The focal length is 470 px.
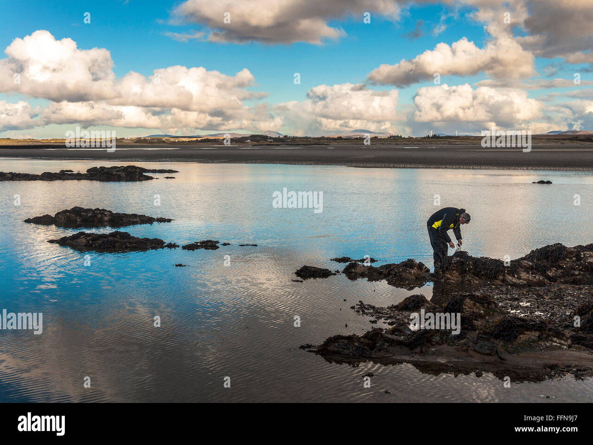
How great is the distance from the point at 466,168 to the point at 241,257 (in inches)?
1758

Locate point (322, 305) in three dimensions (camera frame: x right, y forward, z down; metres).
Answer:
(0.59, 10.57, 1.87)

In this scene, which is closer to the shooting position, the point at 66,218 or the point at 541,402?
the point at 541,402

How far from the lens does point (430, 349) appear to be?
8.08 m

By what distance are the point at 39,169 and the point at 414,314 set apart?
187 feet

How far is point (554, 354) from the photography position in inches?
310

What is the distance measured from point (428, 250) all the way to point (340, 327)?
24.4 feet

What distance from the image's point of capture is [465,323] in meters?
8.82

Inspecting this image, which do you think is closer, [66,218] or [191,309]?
[191,309]

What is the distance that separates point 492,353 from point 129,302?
7.66m

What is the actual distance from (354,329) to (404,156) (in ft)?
217

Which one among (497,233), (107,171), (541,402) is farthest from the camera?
(107,171)

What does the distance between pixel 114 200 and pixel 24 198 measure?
19.1 ft

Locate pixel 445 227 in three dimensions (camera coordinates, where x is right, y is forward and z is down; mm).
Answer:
(4134, 13005, 129)

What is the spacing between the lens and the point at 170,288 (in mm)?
11860

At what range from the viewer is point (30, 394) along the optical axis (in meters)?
6.74

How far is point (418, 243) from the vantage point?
16.9m

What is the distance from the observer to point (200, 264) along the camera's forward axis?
14117mm

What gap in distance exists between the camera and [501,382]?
23.3ft

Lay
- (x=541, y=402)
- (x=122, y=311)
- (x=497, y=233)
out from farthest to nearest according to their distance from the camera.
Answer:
(x=497, y=233), (x=122, y=311), (x=541, y=402)

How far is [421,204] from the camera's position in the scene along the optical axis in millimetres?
26029

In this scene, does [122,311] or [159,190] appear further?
[159,190]

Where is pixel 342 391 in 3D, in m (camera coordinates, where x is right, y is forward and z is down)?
(0.67, 6.87, 2.46)
